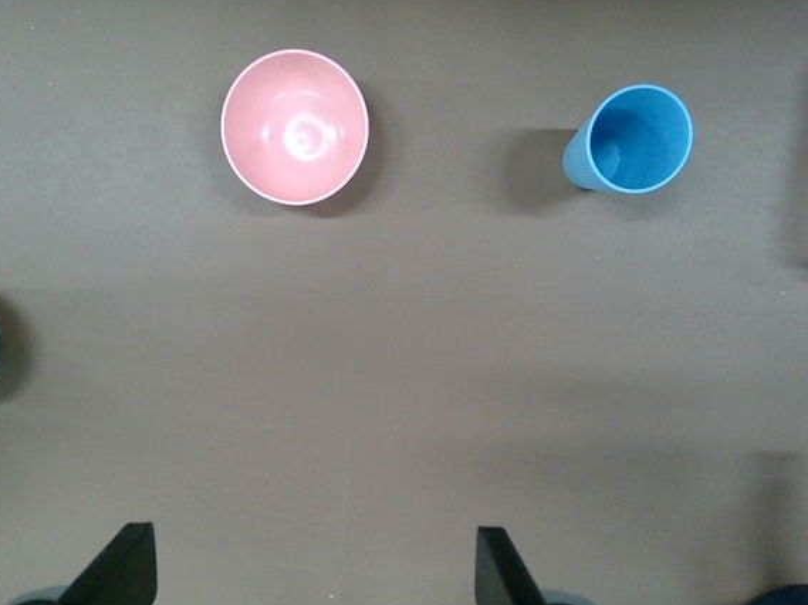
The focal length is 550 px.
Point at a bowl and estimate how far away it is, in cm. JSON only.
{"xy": [294, 120], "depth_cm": 53.3}
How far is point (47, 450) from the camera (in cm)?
62.2
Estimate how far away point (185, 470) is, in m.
0.615
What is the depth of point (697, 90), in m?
0.519
